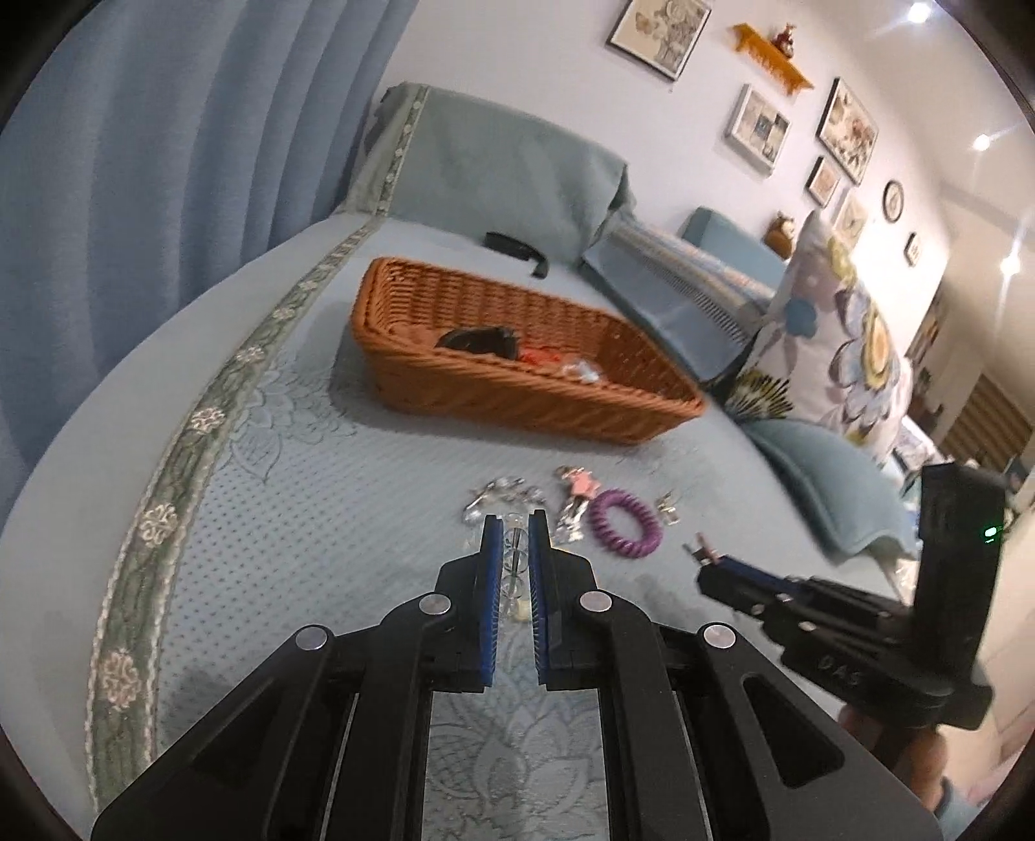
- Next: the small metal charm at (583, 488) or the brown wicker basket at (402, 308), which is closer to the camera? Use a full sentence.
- Between the small metal charm at (583, 488) and the brown wicker basket at (402, 308), the one that comes first in depth is the small metal charm.
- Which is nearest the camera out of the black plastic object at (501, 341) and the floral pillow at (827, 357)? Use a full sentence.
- Looking at the black plastic object at (501, 341) and the floral pillow at (827, 357), the camera sits closer to the black plastic object.
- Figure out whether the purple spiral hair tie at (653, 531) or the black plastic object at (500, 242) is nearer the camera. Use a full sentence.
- Out of the black plastic object at (500, 242) and the purple spiral hair tie at (653, 531), closest to the camera is the purple spiral hair tie.
